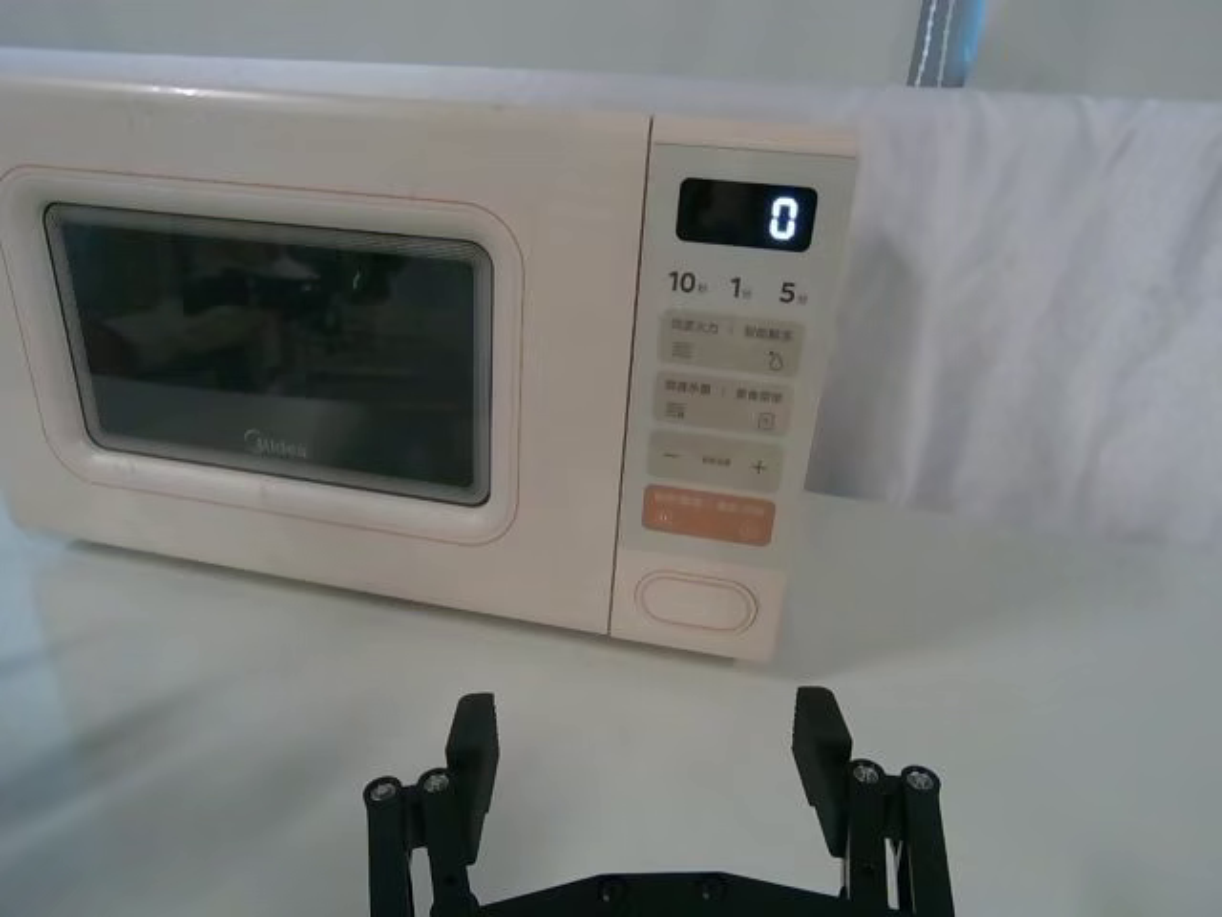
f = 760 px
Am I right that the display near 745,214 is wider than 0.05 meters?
No.
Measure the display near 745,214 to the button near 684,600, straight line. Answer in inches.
Somewhere around 7.0 inches.
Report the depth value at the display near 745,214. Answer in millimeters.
Looks like 294 millimeters.
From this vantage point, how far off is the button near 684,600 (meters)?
0.363 meters, roughly.
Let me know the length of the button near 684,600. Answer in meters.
Maybe 0.058 meters.
